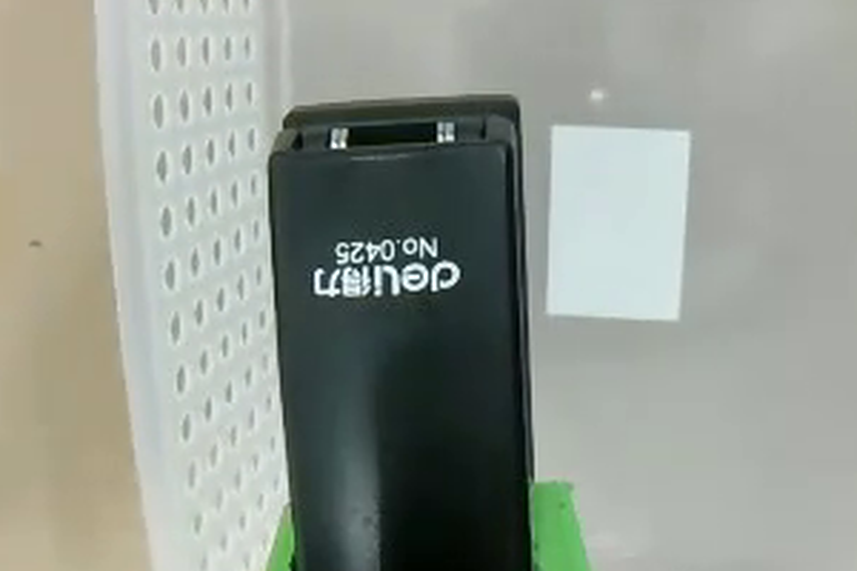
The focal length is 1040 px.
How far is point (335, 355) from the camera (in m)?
0.11
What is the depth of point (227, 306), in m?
0.24
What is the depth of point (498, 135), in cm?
11.0
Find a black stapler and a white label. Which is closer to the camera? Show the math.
Black stapler: pixel (404, 549), depth ≈ 11.1 cm
White label: pixel (618, 224), depth ≈ 26.2 cm
Comparison: 11.1 < 26.2
Closer to the camera: black stapler
